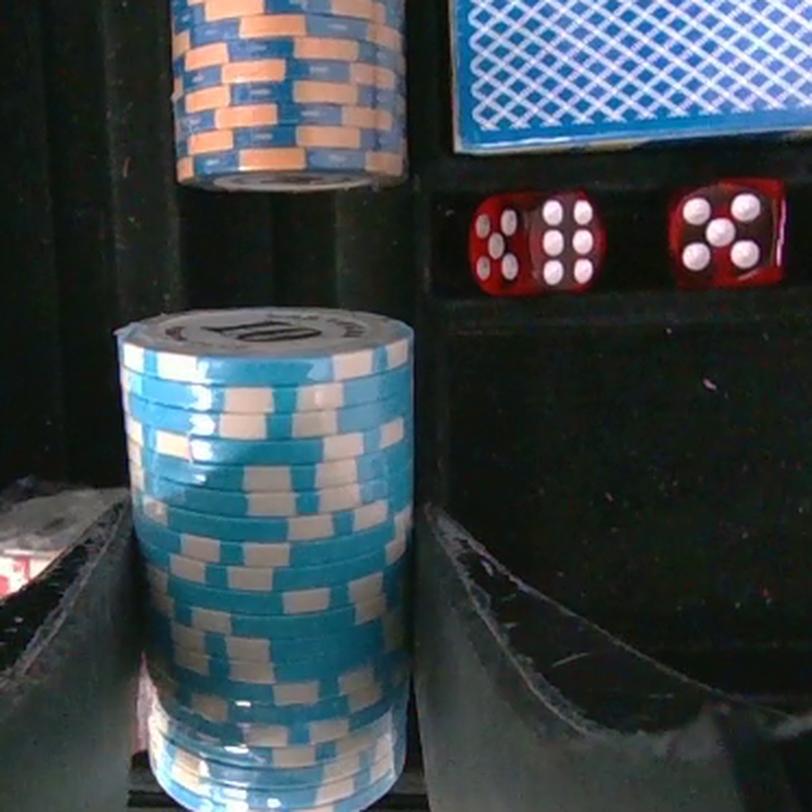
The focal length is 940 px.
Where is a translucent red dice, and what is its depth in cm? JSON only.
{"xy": [730, 212], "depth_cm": 15.8}
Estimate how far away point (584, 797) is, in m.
0.06
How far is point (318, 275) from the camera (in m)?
0.18
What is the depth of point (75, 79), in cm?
18.3
